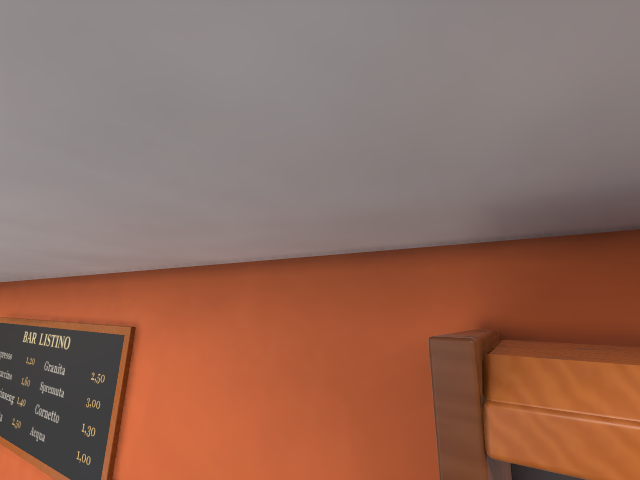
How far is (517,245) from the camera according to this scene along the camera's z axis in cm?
59.5

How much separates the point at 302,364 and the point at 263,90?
685mm

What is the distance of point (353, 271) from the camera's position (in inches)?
29.81

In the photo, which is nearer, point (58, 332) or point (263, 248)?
point (263, 248)

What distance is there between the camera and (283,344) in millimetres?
815

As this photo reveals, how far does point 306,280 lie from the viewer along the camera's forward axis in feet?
2.691

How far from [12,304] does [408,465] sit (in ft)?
7.423

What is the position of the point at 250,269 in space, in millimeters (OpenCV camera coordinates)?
(-202, 86, 929)

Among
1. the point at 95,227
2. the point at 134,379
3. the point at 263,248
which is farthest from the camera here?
the point at 134,379

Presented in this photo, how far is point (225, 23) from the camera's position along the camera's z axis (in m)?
0.171

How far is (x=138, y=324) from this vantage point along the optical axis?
1.154 m

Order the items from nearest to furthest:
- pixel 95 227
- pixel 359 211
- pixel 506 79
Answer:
pixel 506 79, pixel 359 211, pixel 95 227

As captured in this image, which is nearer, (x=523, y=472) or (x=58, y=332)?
(x=523, y=472)

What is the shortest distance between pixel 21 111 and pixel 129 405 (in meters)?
1.136

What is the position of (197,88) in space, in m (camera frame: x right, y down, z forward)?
(-0.084, -0.104, 0.221)

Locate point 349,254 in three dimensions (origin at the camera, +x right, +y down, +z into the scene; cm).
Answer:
(7.1, 3.5, 77.2)

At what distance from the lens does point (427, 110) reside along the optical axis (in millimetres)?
237

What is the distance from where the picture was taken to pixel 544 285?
56.1 centimetres

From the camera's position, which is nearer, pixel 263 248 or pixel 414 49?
pixel 414 49

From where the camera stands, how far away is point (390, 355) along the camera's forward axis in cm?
67.1

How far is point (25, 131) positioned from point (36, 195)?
8.21 inches

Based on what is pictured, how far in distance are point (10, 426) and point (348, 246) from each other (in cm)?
185.4

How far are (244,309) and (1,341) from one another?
1.749m
